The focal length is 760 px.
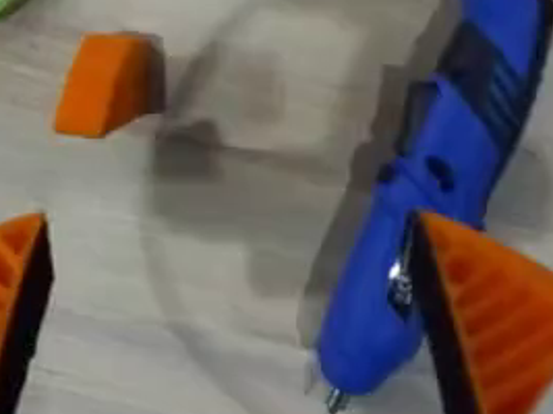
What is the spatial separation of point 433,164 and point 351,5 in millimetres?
87

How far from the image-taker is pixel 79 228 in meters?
0.386

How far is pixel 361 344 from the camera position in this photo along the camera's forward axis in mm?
355

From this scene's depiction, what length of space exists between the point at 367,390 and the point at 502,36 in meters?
0.173

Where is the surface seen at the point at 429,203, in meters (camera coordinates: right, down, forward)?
(0.067, -0.001, 0.342)

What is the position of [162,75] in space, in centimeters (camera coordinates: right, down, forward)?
(-5.6, -6.5, 36.9)

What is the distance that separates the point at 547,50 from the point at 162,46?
0.176 metres

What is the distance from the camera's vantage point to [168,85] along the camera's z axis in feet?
1.216

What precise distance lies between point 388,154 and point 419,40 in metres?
0.056

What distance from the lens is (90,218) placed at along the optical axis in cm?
38.5

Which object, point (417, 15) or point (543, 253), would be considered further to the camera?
point (543, 253)

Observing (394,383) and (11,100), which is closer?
(11,100)

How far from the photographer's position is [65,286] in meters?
0.393

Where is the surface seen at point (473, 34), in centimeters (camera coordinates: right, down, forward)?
(8.5, -7.5, 33.6)

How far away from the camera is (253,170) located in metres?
0.380

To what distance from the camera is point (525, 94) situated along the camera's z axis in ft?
1.113

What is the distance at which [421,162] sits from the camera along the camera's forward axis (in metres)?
0.343

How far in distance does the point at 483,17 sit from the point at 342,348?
0.528 ft

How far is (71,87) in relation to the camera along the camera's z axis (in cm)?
29.6

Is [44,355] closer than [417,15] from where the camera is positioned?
No

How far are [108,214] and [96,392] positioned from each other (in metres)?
0.100
